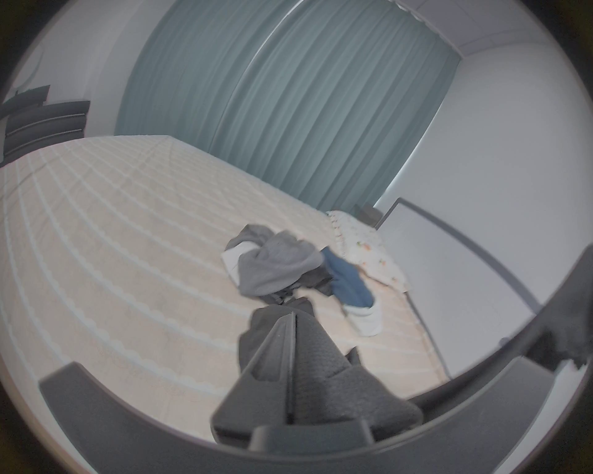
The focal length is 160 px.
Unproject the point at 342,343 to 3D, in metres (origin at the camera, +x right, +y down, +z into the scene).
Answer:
(0.117, 0.266, 0.345)

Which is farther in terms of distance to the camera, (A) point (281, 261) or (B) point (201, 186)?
(B) point (201, 186)

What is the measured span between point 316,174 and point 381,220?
0.721 metres

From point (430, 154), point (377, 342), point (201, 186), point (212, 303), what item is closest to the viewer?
point (212, 303)

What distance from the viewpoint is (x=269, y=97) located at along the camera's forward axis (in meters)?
1.105

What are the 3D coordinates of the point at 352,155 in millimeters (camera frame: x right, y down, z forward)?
(527, -758, 1351)

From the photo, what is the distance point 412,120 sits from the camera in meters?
1.111

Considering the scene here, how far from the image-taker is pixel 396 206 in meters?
1.158

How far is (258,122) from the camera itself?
121.6cm

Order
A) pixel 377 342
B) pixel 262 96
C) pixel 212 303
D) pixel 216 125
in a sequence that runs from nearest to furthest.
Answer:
pixel 212 303 < pixel 377 342 < pixel 262 96 < pixel 216 125

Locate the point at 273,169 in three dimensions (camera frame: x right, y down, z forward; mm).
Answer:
(-212, -623, 1415)

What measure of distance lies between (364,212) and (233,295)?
1.420m

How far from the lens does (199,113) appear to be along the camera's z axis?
3.763 ft

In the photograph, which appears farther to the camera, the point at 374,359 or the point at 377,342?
the point at 377,342

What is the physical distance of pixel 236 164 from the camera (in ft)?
4.584

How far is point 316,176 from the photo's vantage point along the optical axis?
144.2cm

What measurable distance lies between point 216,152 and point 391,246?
1.719 meters

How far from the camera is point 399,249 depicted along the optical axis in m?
0.952

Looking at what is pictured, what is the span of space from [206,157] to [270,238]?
0.967 metres

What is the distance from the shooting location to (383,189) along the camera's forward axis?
1.485m

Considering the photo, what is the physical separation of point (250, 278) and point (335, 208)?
1460 millimetres

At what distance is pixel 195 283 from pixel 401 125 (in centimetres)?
188.0

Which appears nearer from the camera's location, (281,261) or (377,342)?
(281,261)
